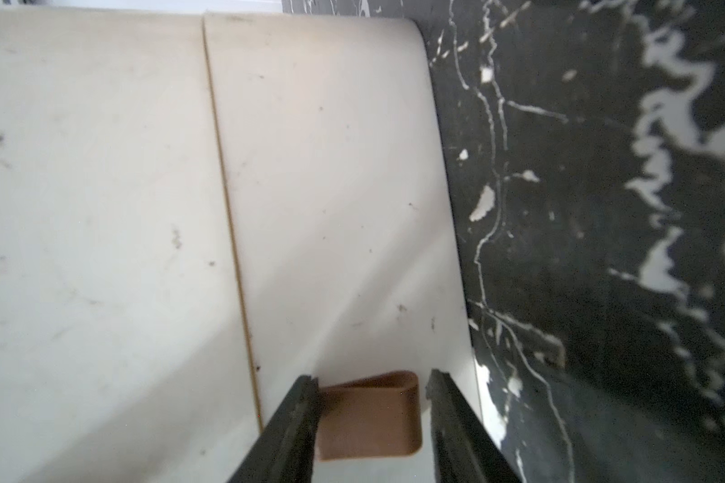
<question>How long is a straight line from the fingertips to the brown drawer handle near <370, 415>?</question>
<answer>0.009 metres</answer>
